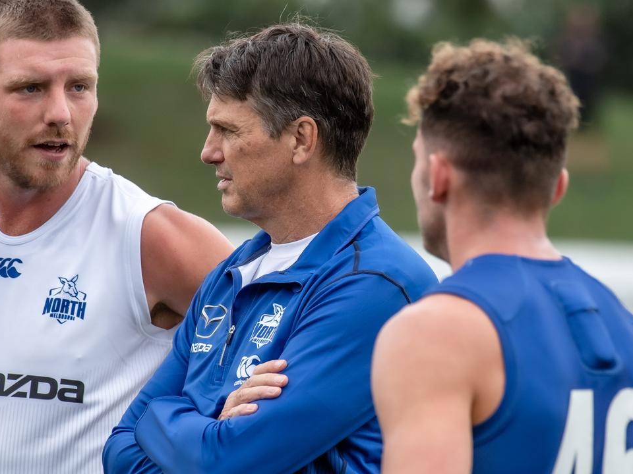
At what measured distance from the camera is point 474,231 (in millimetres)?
4608

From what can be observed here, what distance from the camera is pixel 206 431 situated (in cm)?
559

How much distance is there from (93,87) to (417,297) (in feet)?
6.39

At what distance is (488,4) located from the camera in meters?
59.0

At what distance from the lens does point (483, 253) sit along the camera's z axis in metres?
4.55

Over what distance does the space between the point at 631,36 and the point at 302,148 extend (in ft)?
192

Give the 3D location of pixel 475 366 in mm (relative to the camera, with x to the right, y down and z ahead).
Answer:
(315, 258, 4163)

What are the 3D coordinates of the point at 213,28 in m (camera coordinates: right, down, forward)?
(-3.20, -6.47, 64.85)

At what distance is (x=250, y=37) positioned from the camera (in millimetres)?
6565

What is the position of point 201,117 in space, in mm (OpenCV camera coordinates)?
(-2964, -3083, 53853)

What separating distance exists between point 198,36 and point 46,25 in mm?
58917

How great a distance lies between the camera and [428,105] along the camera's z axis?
15.5 feet

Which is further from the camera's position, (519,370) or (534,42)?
(534,42)

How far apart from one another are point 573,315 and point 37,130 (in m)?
3.02

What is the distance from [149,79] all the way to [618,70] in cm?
1641

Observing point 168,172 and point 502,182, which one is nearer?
point 502,182

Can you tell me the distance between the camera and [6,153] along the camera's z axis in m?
7.18

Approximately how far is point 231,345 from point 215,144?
0.74 meters

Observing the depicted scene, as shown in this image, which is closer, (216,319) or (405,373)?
(405,373)

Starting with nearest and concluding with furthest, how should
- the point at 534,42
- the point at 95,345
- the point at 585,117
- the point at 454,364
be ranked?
the point at 454,364 < the point at 534,42 < the point at 95,345 < the point at 585,117

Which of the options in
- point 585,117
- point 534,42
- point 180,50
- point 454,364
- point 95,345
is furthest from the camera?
point 180,50

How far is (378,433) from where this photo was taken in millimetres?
5603

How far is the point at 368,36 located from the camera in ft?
207
